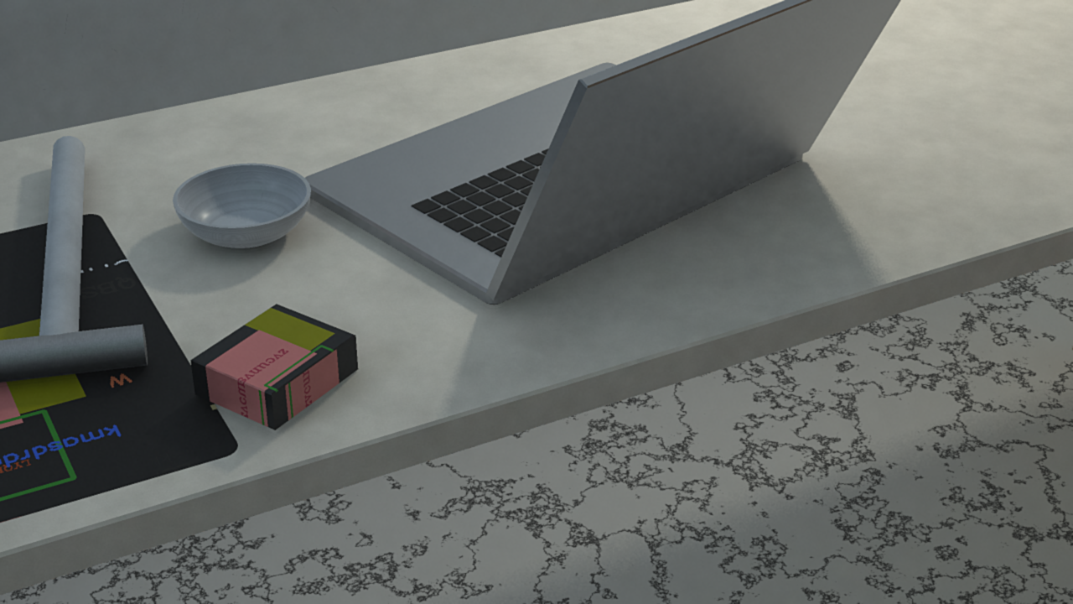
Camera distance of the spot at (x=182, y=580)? The camera is 1.806 m from the spot at (x=182, y=580).
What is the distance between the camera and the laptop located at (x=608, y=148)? I'd say 1.044 m.
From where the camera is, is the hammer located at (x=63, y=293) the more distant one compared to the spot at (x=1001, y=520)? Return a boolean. false
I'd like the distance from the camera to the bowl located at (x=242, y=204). The bowl located at (x=242, y=204) sits about 1.229 m away.
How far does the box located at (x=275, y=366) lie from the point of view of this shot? The depth is 1.007 m.
